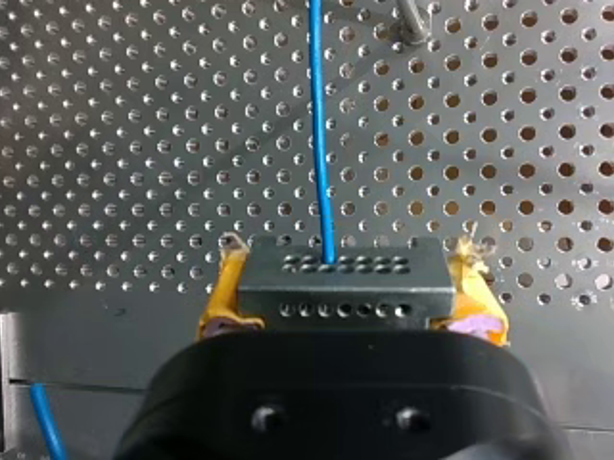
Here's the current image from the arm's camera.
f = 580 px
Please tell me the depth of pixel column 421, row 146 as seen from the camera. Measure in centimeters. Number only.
32.4
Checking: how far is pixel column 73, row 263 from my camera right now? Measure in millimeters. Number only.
396
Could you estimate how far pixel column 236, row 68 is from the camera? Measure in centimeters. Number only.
36.1
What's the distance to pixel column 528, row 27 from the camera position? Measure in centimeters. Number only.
30.8
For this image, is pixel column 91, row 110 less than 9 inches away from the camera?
no
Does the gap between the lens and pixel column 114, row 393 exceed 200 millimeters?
yes
